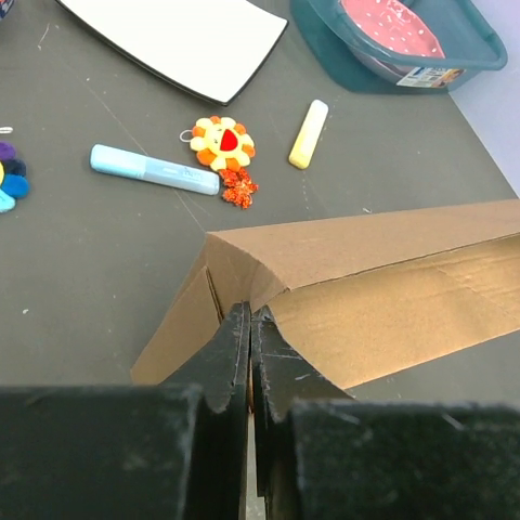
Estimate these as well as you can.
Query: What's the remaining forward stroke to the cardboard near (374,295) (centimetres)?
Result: About 3.9 cm.
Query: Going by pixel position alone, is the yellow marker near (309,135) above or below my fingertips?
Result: Above.
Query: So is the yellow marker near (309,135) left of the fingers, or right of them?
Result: Right.
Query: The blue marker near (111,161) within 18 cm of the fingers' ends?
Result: No.
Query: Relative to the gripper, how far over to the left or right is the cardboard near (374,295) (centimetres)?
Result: 6.0 cm right.
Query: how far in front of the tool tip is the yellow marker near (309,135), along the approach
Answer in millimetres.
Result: About 351 mm.
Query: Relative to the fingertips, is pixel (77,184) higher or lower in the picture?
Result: Higher.
